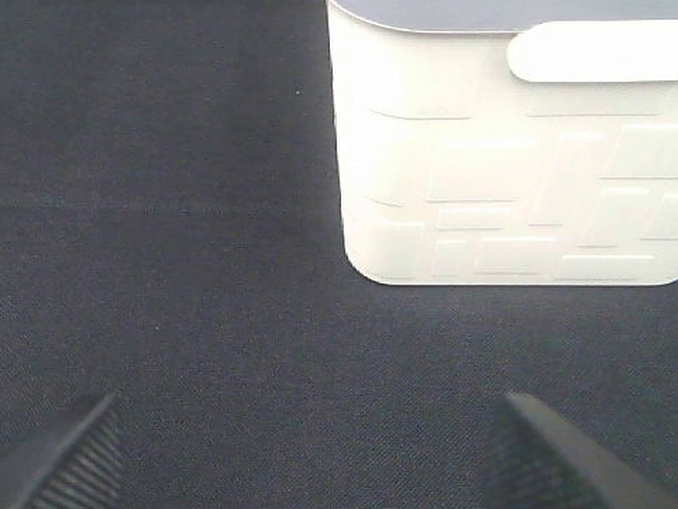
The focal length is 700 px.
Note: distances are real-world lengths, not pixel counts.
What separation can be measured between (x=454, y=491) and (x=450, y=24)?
8.79 inches

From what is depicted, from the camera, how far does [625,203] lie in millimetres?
358

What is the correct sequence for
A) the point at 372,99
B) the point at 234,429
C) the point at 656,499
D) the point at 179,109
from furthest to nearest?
the point at 179,109 > the point at 234,429 > the point at 372,99 > the point at 656,499

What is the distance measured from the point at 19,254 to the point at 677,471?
1.292 ft

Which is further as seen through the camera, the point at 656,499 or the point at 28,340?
the point at 28,340

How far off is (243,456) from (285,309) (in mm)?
93

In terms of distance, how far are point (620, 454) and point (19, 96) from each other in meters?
0.476

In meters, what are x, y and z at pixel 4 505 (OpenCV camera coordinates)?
(-0.040, 0.030, 0.083)

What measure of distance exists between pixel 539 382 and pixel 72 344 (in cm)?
26.4

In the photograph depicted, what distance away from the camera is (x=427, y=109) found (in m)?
0.301

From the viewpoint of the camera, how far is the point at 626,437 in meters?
0.375

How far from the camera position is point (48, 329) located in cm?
40.6

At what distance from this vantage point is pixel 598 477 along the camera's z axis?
0.310ft

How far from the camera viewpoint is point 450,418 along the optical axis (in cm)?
38.0

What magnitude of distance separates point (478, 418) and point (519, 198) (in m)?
0.119

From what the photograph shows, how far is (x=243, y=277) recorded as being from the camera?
1.423ft

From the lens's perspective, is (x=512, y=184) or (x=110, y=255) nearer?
(x=512, y=184)

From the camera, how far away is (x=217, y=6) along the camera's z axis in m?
0.608

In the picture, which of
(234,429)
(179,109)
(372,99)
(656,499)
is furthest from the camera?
(179,109)

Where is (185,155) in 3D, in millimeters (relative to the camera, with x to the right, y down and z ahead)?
(-109, -70, 496)

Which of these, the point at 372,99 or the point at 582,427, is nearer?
the point at 372,99

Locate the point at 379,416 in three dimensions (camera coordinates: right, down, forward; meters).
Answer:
(0.022, 0.087, 0.379)

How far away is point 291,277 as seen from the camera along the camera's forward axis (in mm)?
435
